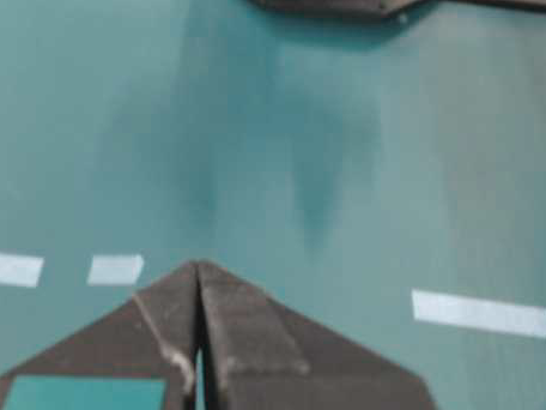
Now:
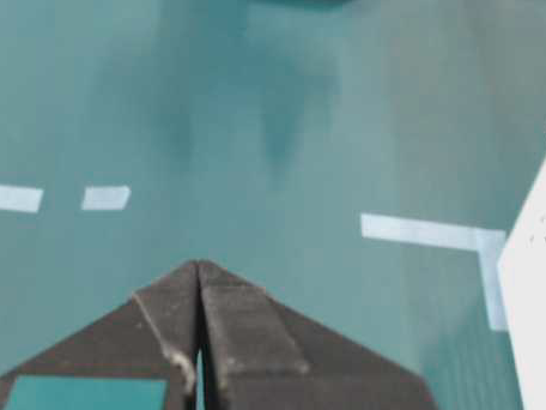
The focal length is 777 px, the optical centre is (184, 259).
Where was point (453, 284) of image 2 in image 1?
[524, 379]
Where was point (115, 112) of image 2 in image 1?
[128, 167]
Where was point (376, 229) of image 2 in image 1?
[431, 310]
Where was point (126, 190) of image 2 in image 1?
[139, 259]
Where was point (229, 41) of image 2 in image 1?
[257, 87]
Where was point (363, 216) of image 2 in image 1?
[415, 294]
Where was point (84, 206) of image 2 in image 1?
[91, 278]
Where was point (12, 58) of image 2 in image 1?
[15, 105]
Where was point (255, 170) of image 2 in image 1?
[288, 237]
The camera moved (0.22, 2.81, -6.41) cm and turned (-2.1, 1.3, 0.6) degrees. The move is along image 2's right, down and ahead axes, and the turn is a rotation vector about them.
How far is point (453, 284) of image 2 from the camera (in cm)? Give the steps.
Match in image 1: (524, 379)
Lens distortion: small
Corrected for the turn = (524, 379) rotated by (2.1, -1.3, -0.6) degrees = (503, 346)
Disparity in y = 346 − 284 = 62 px
Pixels from centre = 346 − 259 = 87 px
Depth = (focal length × move down − pixels from centre × move ahead) / disparity = (777 × 2.81 − 87 × (-6.41)) / 62 = (2183.37 − (-557.67)) / 62 = 2741.04 / 62 = 44.2 cm
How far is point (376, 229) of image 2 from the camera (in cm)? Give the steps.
Match in image 1: (431, 310)
Lens distortion: small
Corrected for the turn = (431, 310) rotated by (2.1, -1.3, -0.6) degrees = (412, 279)
Disparity in y = 279 − 229 = 50 px
Pixels from centre = 279 − 259 = 20 px
Depth = (focal length × move down − pixels from centre × move ahead) / disparity = (777 × 2.81 − 20 × (-6.41)) / 50 = (2183.37 − (-128.2)) / 50 = 2311.57 / 50 = 46.2 cm
